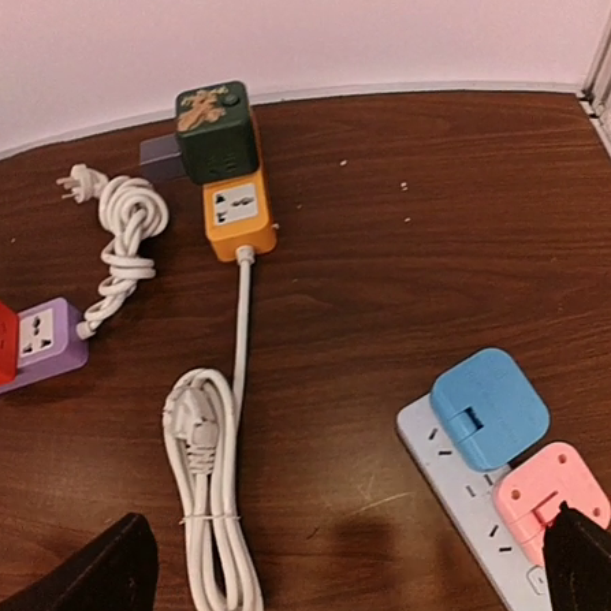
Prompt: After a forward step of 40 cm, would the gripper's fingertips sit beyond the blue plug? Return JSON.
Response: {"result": true}

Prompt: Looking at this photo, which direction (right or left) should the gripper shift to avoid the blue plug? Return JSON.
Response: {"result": "left"}

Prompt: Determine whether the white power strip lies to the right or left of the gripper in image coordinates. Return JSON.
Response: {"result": "right"}

